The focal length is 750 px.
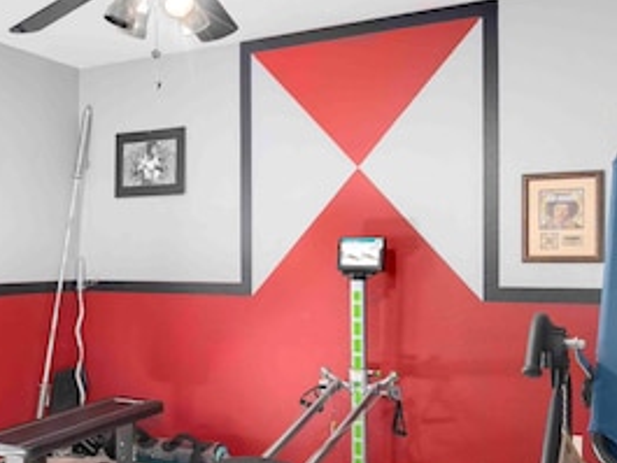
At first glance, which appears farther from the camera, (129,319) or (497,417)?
(129,319)

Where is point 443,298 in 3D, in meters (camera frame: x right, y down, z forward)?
(0.69, 0.37, 4.27)

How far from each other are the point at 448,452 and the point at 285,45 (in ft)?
8.21

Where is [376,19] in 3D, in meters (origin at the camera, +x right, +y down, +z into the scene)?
(0.35, -1.19, 4.43)

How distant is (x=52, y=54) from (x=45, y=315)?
1749 millimetres

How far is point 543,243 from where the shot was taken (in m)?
4.11

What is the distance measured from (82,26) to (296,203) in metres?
1.64

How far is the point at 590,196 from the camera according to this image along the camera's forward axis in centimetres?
403

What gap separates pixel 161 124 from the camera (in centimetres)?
491

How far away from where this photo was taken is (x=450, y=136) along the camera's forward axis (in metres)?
4.29

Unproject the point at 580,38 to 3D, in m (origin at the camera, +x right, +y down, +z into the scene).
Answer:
(1.29, -0.95, 4.08)

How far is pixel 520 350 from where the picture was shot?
163 inches

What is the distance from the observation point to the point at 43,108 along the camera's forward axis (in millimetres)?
4802

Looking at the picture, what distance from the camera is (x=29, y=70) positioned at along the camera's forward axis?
468cm

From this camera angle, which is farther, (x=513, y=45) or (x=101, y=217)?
(x=101, y=217)

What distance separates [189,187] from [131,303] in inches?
35.5

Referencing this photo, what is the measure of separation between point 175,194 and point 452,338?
75.4 inches

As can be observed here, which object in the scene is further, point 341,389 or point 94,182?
point 94,182

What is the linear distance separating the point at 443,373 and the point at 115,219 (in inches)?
91.9

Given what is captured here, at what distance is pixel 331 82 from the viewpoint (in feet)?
14.8

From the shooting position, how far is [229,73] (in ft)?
15.6
